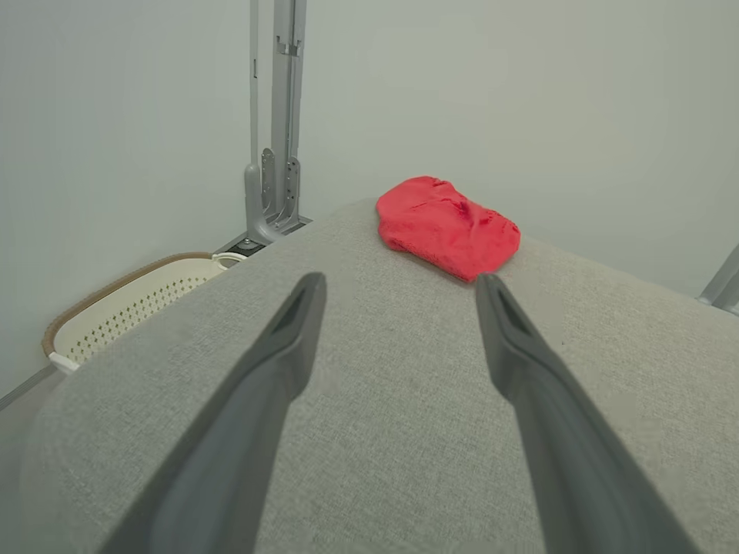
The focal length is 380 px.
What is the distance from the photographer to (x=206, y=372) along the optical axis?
0.243 meters

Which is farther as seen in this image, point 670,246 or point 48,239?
point 670,246

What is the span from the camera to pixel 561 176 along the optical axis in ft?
2.256

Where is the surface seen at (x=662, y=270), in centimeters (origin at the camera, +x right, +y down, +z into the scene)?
(56.9, -1.2, 68.6)

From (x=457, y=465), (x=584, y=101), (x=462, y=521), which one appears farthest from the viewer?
(x=584, y=101)

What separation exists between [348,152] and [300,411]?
722 mm

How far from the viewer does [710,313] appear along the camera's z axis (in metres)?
0.393

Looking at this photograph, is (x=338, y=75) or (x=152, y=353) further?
(x=338, y=75)

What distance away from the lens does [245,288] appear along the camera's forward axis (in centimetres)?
31.6

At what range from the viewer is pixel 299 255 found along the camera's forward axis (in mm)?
366

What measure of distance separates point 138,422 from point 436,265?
259mm

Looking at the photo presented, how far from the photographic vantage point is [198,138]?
63.4cm

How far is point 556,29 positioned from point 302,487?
74.0cm

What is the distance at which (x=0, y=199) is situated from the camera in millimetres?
397

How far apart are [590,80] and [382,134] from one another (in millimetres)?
401

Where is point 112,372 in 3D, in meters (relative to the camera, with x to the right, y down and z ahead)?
(-0.158, 0.059, 0.238)

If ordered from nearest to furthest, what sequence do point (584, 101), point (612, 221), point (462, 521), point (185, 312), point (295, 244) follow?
point (462, 521) → point (185, 312) → point (295, 244) → point (584, 101) → point (612, 221)

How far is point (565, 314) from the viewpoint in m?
0.333

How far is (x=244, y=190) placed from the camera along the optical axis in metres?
0.810

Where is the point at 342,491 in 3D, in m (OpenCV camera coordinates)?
(-0.014, 0.112, 0.198)

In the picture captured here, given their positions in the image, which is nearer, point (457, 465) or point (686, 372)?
point (457, 465)

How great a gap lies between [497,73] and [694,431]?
63.1cm

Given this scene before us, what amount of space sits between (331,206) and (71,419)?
77.2 cm
